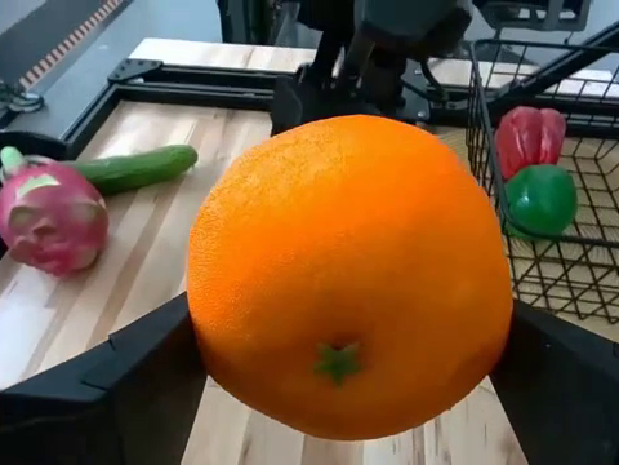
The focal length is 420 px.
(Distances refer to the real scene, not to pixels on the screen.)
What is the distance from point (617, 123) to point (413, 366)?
60.1 cm

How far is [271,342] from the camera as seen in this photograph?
0.078 metres

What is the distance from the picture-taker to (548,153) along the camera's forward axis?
431 millimetres

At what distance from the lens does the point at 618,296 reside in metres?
0.364

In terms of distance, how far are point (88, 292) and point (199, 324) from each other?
35.5 centimetres

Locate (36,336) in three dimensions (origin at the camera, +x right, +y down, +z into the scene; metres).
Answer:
(-0.235, 0.090, 0.359)

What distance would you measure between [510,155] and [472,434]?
287 mm

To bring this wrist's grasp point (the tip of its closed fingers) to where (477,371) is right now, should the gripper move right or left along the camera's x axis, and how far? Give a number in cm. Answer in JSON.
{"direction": "right", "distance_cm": 2.2}

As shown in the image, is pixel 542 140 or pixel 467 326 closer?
pixel 467 326

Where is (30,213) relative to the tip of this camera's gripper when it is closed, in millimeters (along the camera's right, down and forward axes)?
(-240, -35, 233)

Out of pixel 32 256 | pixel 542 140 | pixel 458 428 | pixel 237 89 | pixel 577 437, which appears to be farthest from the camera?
pixel 237 89

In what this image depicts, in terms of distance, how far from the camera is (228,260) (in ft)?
0.260

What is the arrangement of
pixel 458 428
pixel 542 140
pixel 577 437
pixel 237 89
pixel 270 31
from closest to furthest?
pixel 577 437, pixel 458 428, pixel 542 140, pixel 237 89, pixel 270 31

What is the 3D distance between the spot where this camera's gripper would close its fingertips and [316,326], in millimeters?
34

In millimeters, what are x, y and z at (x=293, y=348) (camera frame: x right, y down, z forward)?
(-3, 22, 78)

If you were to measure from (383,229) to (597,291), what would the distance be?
1.320ft

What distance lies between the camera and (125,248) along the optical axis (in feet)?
1.380

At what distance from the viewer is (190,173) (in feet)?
1.612

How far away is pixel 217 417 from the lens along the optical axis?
1.035 feet

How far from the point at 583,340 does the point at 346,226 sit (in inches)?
1.88

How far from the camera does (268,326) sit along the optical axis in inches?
3.04

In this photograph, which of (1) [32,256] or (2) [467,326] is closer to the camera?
(2) [467,326]

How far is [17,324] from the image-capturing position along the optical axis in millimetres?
366

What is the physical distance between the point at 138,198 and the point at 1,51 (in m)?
2.745

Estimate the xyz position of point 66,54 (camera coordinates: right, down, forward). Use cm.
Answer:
(-140.2, -102.3, 241.5)

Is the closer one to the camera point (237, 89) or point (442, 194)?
point (442, 194)

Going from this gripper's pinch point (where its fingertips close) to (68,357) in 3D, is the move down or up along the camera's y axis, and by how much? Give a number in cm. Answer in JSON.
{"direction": "down", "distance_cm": 8.4}
